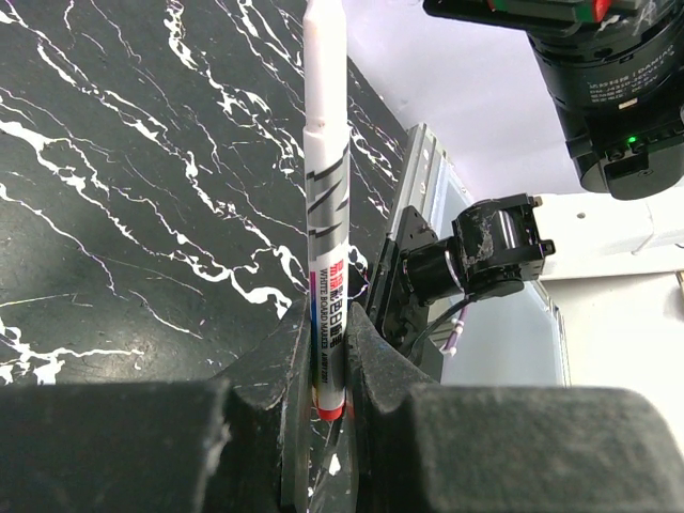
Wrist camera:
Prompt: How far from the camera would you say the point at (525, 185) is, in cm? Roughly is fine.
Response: I'd say 70 centimetres.

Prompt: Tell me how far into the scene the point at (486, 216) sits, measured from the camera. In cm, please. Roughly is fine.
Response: I'd estimate 39 centimetres.

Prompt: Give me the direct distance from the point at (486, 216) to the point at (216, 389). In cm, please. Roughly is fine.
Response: It comes to 38 centimetres.

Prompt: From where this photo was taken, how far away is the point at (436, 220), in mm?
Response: 585 millimetres or so.

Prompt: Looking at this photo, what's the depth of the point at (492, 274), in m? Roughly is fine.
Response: The depth is 0.38 metres.

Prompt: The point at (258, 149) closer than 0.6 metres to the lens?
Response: Yes

